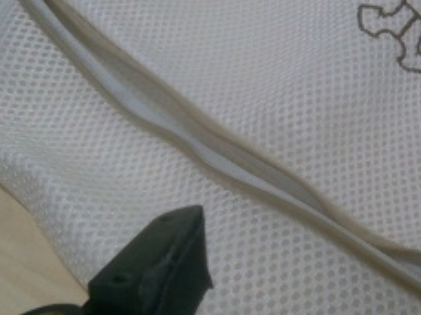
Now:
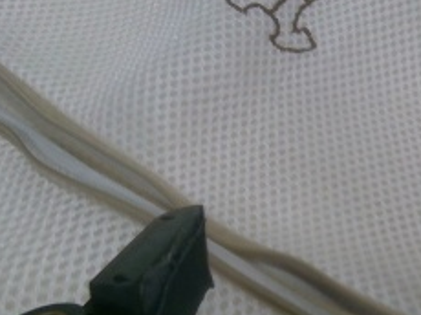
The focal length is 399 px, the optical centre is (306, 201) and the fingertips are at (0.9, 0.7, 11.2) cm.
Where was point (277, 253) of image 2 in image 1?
[418, 252]
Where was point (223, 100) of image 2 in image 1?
[358, 116]
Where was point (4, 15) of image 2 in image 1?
[167, 43]
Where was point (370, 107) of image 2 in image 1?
out of view
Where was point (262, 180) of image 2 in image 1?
[395, 187]
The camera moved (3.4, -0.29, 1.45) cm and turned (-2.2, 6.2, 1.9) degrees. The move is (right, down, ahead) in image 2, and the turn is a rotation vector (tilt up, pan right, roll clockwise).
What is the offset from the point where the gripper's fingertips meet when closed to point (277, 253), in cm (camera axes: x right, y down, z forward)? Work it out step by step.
Match in image 1: (418, 252)
Lens distortion: small
Without the rotation = (418, 252) rotated by (2.2, -6.2, -1.9) degrees = (374, 233)
Disparity in x = 374 - 277 = 97 px
Pixels from centre = 374 - 306 = 68 px
Depth = (focal length * move right - pixels from centre * move ahead) / disparity = (399 * 3.4 - 68 * 1.45) / 97 = (1356.6 - 98.6) / 97 = 1258 / 97 = 13.0 cm
Right of the camera = (x - centre x) * depth / focal length = (277 - 306) * 13.0 / 399 = -0.9 cm
Down from the camera = (y - centre y) * depth / focal length = (253 - 201) * 13.0 / 399 = 1.7 cm
From the fingertips = (right, down, depth) - fingertips = (-0.9, 1.7, 13.0) - (0.9, 0.7, 11.2) = (-1.8, 1.0, 1.8) cm
Is that point where the fingertips would close? maybe
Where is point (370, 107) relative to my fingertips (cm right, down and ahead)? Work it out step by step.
Match in image 1: out of view, so can't triangulate
Depth by eye ≈ 18.6 cm
Right of the camera = (x - centre x) * depth / focal length = (370 - 306) * 18.6 / 399 = 3.0 cm
Down from the camera = (y - centre y) * depth / focal length = (107 - 201) * 18.6 / 399 = -4.4 cm
From the fingertips = (right, down, depth) - fingertips = (3.0, -4.4, 18.6) - (0.9, 0.7, 11.2) = (2.1, -5.1, 7.4) cm
Is that point where the fingertips would close? no
